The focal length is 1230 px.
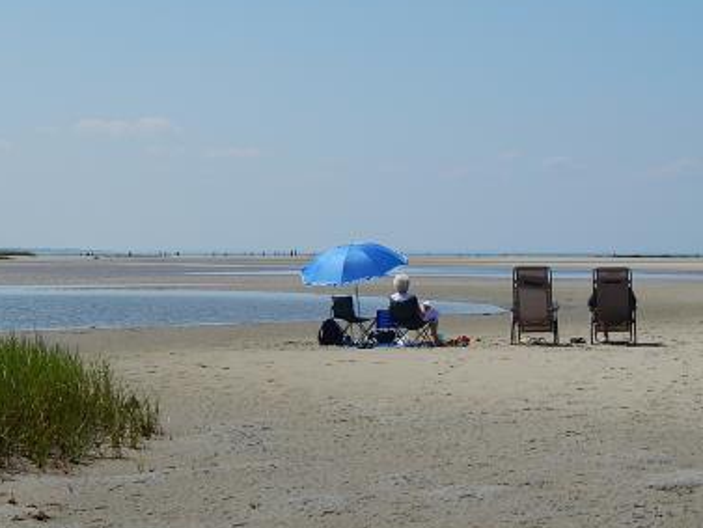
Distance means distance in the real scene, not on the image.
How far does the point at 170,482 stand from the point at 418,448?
6.57ft

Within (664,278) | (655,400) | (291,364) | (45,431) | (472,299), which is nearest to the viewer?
(45,431)

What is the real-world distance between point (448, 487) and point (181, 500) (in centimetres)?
168

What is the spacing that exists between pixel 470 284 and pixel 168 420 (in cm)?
3688

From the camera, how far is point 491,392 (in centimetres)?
1287

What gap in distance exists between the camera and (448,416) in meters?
11.1

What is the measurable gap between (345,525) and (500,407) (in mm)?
4922

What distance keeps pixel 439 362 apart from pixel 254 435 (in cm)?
624

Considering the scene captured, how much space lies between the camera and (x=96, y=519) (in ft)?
24.2

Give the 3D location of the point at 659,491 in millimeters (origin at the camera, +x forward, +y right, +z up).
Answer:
(7665, 1919, -1418)

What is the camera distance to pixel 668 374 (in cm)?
1428

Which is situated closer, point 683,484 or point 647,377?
point 683,484

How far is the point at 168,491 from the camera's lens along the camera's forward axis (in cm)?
810

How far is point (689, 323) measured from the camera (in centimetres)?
2368

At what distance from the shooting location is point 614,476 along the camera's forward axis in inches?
322

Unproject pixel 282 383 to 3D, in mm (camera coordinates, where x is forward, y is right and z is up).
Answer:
(14012, -771, -1340)

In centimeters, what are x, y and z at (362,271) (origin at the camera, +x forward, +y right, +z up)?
(1959, 18, -12)

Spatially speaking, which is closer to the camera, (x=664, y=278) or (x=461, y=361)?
(x=461, y=361)

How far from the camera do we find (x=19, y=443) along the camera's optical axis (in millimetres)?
9449

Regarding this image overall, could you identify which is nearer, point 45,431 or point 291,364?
point 45,431

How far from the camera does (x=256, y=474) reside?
856 centimetres

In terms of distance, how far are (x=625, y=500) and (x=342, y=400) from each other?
5284 mm

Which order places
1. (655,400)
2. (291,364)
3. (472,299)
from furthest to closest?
1. (472,299)
2. (291,364)
3. (655,400)
